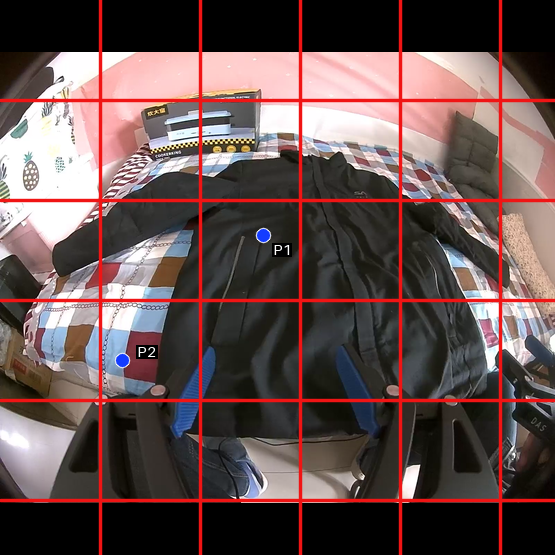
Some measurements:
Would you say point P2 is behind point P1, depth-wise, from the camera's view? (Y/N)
N
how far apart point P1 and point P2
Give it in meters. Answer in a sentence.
They're about 0.290 metres apart.
